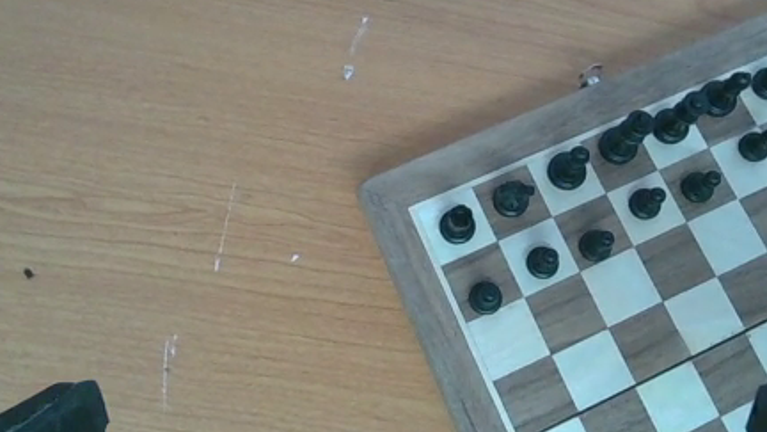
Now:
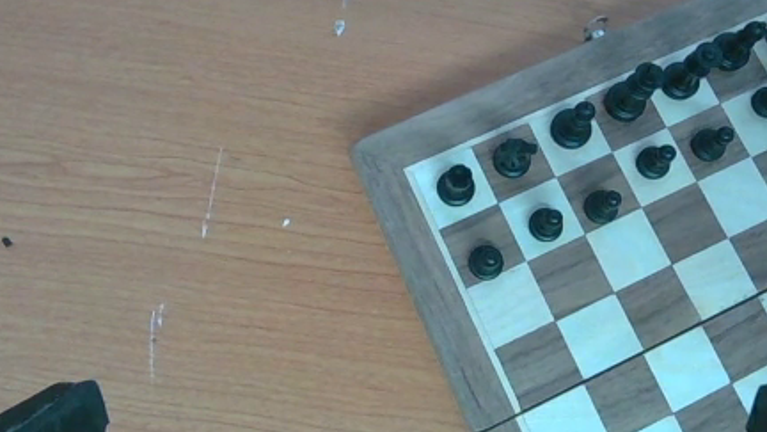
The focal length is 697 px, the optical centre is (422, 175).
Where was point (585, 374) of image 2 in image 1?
[579, 406]
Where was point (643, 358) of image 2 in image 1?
[635, 391]
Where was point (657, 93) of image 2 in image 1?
[649, 138]
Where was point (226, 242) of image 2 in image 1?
[237, 276]
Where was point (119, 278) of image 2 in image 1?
[135, 309]
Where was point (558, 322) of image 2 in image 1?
[554, 356]
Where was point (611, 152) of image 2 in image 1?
[605, 193]
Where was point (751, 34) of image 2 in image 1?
[737, 83]
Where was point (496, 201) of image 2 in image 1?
[495, 239]
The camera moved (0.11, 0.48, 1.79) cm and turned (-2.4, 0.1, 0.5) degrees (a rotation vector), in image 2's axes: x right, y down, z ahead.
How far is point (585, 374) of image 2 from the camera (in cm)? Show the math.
In image 1: (579, 406)
Lens distortion: small
With the camera's turn undone = (579, 406) rotated by (2.4, -0.1, -0.5) degrees = (578, 373)
Disparity in x = 578 - 585 = -7 px, too small to triangulate
Depth by eye ≈ 30.9 cm
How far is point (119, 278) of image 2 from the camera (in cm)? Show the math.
In image 1: (135, 309)
Lens distortion: small
With the camera's turn undone = (135, 309) rotated by (2.4, -0.1, -0.5) degrees = (137, 282)
Disparity in x = 137 - 119 = 18 px
Pixels from centre = 137 - 422 = -285 px
Depth = (focal length * move right - pixels from centre * move ahead) / disparity = (697 * 0.11 - (-285) * 1.79) / 18 = (76.67 - (-510.15)) / 18 = 586.82 / 18 = 32.6 cm
